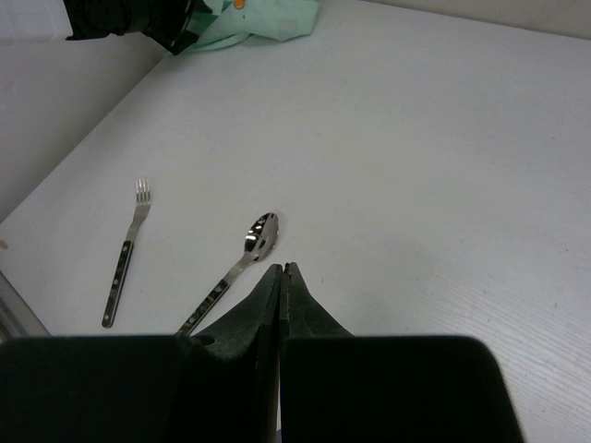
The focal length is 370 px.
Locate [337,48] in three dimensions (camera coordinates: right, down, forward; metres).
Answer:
(0.063, -0.278, 0.573)

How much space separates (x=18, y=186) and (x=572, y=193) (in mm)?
803

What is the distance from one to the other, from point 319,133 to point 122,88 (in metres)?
0.426

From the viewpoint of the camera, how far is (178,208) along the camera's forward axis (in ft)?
1.684

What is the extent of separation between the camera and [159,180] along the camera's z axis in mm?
549

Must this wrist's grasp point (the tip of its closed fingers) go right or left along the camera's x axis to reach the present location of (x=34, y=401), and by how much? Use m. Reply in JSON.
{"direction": "left", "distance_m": 0.017}

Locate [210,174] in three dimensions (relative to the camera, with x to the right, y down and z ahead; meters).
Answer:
(-0.125, -0.071, 0.525)

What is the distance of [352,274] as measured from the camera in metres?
0.399

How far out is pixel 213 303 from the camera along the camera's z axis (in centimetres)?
42.5

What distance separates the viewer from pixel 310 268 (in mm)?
417

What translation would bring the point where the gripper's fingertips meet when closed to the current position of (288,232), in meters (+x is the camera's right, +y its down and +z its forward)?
(-0.005, -0.010, 0.297)

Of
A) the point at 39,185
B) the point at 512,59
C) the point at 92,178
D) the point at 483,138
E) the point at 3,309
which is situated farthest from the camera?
the point at 39,185

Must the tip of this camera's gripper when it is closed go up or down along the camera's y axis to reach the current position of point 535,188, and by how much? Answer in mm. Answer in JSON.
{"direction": "up", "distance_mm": 57}

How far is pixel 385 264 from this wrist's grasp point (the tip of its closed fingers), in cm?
26.6

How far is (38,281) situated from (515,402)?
60.7 cm

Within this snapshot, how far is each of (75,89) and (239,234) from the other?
42.8cm

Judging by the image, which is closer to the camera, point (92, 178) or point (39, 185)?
point (92, 178)

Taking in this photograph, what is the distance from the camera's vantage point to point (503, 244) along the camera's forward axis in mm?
368

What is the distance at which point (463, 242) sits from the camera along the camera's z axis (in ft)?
1.249

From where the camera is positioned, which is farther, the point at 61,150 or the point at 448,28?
the point at 61,150

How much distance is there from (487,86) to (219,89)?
404 millimetres

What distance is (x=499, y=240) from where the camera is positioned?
14.59 inches

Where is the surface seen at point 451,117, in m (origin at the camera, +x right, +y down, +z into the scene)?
(0.193, -0.134, 0.455)

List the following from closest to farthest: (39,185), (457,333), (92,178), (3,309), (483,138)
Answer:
(457,333) → (483,138) → (3,309) → (92,178) → (39,185)

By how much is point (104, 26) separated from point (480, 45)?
0.499 metres

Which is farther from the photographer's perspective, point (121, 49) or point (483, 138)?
point (121, 49)

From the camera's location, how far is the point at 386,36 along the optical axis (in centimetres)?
55.6
